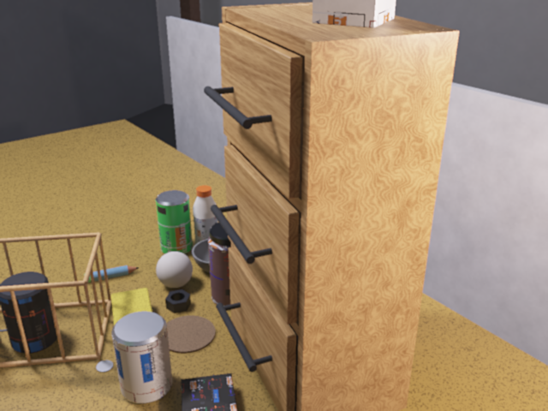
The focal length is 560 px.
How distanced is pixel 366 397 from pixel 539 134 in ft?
1.843

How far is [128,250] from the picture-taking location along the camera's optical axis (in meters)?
1.171

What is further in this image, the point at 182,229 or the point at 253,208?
the point at 182,229

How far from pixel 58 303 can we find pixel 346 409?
0.545 meters

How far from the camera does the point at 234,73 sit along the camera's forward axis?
69.3 cm

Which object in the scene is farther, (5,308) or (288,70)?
(5,308)

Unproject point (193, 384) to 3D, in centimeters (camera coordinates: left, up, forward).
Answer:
(11.2, -25.0, 79.1)

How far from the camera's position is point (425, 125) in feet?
1.952

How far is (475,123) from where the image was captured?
1.079 m

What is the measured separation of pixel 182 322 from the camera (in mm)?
951

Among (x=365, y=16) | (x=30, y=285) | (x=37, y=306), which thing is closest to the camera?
(x=365, y=16)

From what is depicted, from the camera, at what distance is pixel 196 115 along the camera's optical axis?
1.958 m

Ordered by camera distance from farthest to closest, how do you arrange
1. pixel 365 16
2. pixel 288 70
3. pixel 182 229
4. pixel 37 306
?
pixel 182 229, pixel 37 306, pixel 365 16, pixel 288 70

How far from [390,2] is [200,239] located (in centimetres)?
66.1

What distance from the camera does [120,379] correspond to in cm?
79.0

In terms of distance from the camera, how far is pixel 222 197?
140.1 cm

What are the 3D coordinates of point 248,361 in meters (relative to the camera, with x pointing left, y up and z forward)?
(0.033, -0.203, 0.734)

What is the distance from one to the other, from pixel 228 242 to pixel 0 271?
0.492 m

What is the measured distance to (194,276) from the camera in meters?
1.085

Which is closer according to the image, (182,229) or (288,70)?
(288,70)

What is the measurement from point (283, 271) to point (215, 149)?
4.316ft

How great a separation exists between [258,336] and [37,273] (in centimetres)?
37.5

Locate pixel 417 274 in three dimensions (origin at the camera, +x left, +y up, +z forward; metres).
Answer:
(-0.174, -0.084, 0.684)
